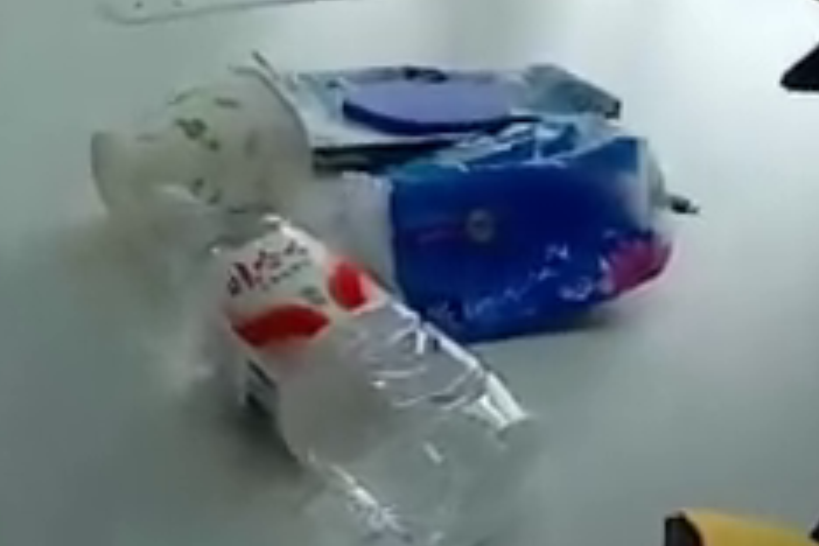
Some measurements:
the bottle breadth ... 5.6 centimetres.
the bottle distance from lens ... 20.1 centimetres.
